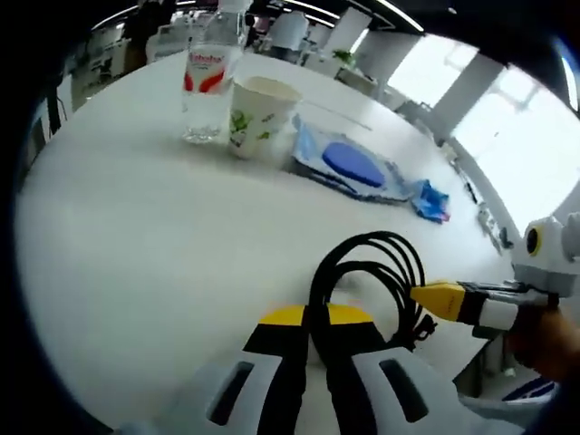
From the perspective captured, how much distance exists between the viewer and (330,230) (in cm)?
19.2

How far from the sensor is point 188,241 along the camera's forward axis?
12.6 cm

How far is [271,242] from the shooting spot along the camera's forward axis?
0.517 feet

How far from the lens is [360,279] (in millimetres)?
174

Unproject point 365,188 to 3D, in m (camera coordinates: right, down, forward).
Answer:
(0.079, -0.049, 0.257)

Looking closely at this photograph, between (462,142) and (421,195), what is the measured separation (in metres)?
2.509

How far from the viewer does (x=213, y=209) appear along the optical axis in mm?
150

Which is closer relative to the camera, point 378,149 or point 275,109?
point 275,109

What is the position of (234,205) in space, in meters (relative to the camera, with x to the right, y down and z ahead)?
(-0.066, -0.017, 0.162)

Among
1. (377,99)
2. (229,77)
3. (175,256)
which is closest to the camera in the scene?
(175,256)

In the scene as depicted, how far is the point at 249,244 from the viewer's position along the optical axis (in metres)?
0.148

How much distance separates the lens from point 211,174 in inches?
6.64

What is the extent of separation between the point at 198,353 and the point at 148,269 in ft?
0.224

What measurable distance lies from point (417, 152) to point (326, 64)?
8.591 feet

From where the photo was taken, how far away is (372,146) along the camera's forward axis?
38.0cm

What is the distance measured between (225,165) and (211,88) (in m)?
0.084

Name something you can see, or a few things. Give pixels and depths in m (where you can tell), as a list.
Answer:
- white bench (135, 227)
- coiled black cable (370, 277)
- paper cup (259, 113): 0.152 m
- water bottle (207, 86)
- flat plastic packet (349, 168): 0.254 m
- small blue packet (432, 200): 0.339 m

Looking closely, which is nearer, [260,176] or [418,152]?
[260,176]
